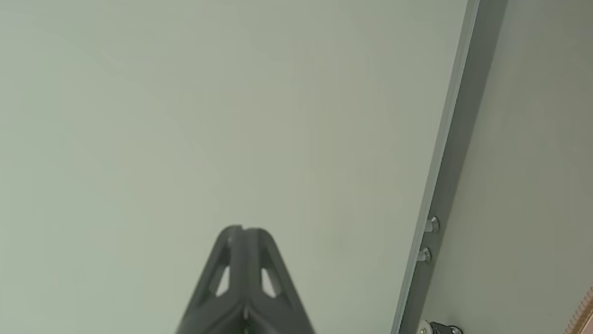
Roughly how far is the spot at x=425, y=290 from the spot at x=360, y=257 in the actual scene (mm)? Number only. 228
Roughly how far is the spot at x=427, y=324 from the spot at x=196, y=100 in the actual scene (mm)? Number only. 648
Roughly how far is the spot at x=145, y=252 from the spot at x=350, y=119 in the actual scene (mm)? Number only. 480
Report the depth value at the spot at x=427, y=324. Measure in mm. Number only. 927
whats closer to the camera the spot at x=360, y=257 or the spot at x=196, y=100 spot at x=196, y=100
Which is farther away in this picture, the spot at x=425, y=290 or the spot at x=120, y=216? spot at x=425, y=290
